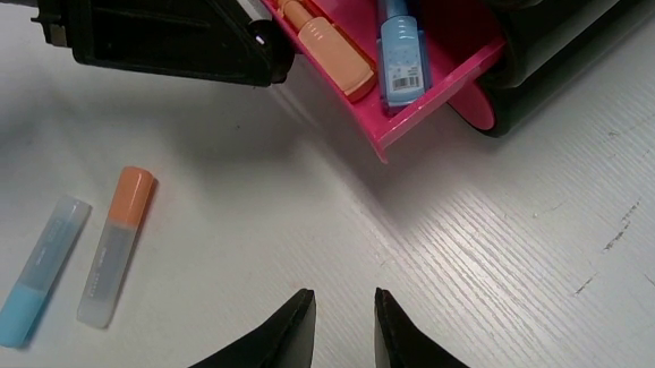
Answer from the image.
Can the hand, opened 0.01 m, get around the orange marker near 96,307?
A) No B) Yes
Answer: A
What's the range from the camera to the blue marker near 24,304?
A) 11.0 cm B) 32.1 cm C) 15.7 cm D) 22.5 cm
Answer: B
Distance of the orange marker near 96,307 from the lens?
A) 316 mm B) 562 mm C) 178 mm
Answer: A
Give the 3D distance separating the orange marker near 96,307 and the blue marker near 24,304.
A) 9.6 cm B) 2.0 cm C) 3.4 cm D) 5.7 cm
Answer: D
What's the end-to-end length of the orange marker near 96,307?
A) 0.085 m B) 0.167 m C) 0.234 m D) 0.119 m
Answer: D
